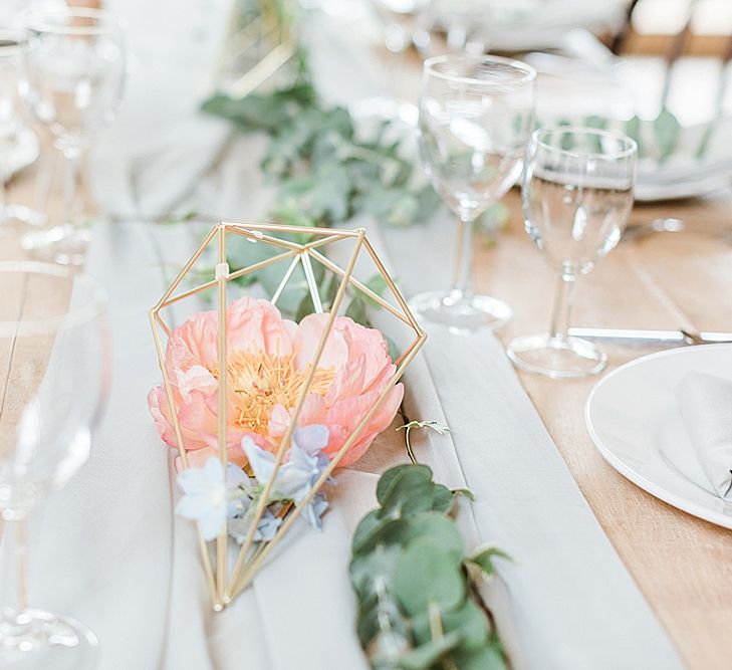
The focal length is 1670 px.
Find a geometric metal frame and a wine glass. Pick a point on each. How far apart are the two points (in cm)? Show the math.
Geometric metal frame: pixel (222, 276), depth ≈ 74.6 cm
Wine glass: pixel (472, 163), depth ≈ 101.3 cm
Gap across the image ≈ 15.0 cm
Depth gap = 101.3 - 74.6 = 26.7 cm
Straight-line distance = sqrt(gap across the image^2 + depth gap^2) = sqrt(15.0^2 + 26.7^2) = 30.6 cm
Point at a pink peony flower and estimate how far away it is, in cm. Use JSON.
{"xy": [274, 380], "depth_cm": 80.5}
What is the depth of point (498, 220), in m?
1.196
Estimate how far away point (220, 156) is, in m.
1.342
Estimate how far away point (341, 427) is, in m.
0.779
